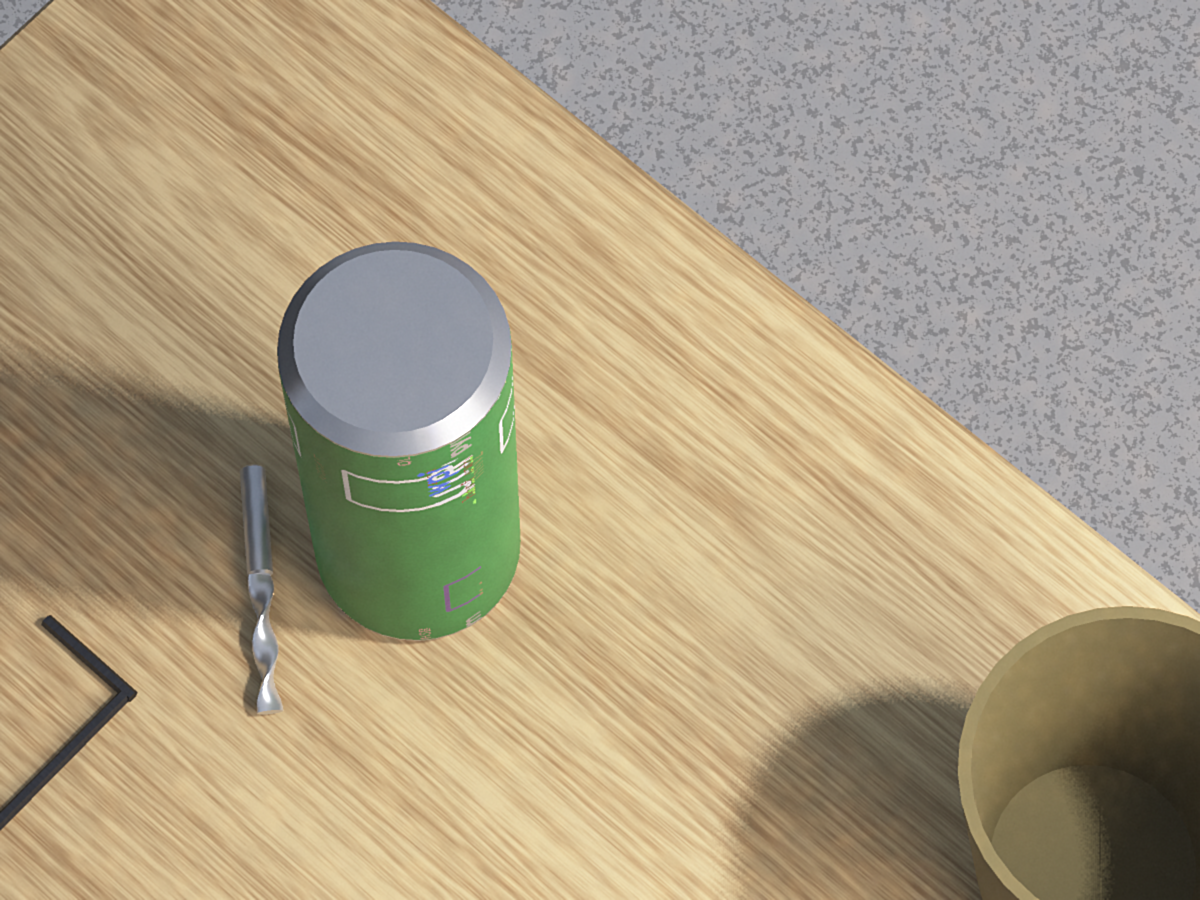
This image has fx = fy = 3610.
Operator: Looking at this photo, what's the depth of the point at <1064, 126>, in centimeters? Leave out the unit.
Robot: 181.2
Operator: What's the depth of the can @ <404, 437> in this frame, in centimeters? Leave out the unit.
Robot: 80.4
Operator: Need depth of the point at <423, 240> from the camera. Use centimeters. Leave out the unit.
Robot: 97.0
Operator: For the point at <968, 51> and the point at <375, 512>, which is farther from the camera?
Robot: point at <968, 51>
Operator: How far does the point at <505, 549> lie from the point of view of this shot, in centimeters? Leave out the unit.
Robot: 90.0
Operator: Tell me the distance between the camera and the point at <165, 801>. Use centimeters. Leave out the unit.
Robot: 91.0
